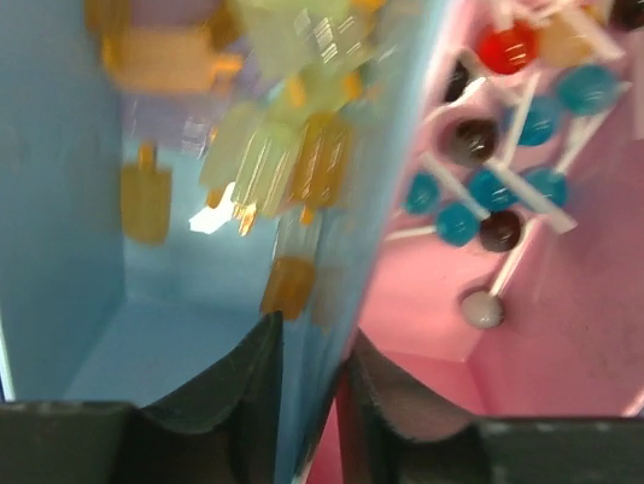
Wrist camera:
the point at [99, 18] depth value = 14 cm
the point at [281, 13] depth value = 14 cm
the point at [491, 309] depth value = 20 cm
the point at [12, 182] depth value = 12 cm
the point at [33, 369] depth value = 14 cm
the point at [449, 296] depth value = 20 cm
